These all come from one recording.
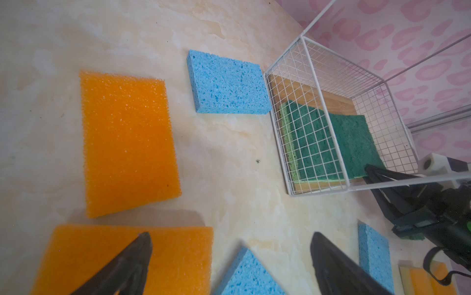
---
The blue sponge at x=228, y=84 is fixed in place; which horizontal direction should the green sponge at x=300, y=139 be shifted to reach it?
Left
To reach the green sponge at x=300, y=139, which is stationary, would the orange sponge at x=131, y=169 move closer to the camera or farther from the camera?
Farther
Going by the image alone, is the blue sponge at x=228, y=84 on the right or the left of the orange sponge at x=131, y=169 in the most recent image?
Right
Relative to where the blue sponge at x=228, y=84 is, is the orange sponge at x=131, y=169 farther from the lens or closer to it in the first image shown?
Closer
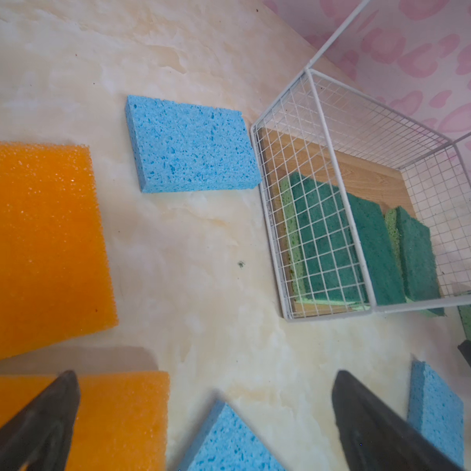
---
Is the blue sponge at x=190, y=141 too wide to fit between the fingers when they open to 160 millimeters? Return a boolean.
False
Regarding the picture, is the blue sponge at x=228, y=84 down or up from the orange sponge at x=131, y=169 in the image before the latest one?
Up
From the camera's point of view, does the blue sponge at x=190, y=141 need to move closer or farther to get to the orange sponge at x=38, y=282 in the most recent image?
Closer
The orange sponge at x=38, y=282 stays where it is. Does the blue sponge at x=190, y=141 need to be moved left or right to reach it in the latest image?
Left
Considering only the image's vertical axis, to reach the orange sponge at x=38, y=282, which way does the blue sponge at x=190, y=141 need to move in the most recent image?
Down
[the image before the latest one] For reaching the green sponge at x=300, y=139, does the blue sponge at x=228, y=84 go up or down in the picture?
Down
